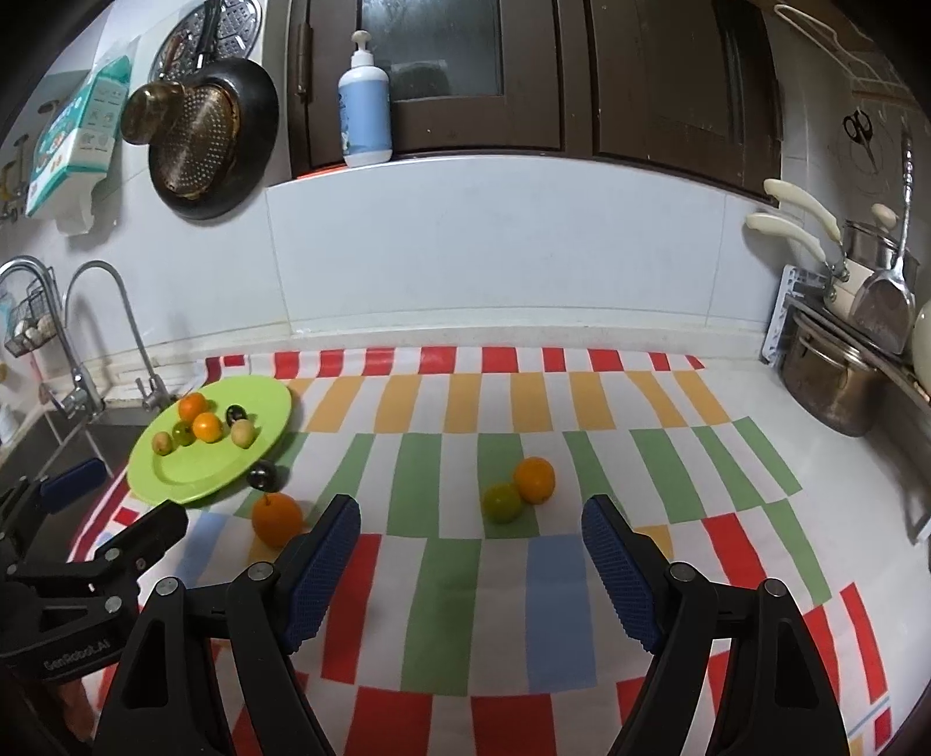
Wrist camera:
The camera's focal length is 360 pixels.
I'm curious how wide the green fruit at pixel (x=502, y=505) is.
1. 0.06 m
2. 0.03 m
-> 2
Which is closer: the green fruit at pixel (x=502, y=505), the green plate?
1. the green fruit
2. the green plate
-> 1
